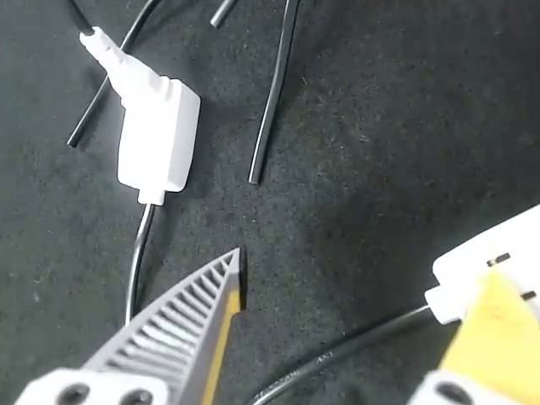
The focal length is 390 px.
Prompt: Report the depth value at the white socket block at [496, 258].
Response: 0.127 m

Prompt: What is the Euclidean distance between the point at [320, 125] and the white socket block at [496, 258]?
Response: 0.084 m

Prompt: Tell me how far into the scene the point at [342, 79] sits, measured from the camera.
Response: 0.168 m

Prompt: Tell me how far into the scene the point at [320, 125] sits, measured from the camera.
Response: 0.170 m

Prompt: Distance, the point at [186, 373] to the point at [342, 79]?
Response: 0.133 m

